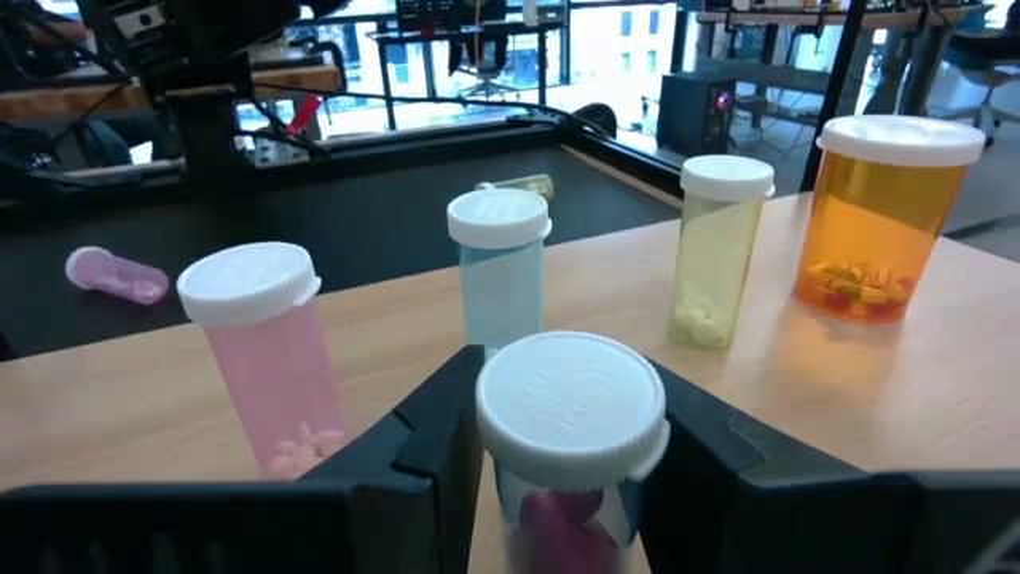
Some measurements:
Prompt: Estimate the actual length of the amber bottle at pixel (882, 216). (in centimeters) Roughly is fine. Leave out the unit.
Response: 7

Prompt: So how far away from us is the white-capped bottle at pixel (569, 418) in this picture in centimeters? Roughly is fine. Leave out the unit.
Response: 7

